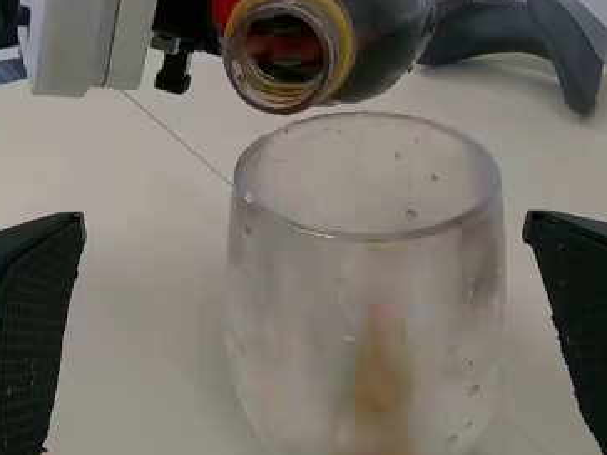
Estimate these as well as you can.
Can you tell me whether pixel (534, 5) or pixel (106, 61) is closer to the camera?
pixel (106, 61)
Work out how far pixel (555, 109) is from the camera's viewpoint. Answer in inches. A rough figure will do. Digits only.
23
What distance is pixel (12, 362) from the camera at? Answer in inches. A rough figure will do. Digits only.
3
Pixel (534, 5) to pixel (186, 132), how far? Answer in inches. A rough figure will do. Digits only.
13
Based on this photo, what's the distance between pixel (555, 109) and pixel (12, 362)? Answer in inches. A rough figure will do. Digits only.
22
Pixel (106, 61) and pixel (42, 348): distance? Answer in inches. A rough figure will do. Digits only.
4
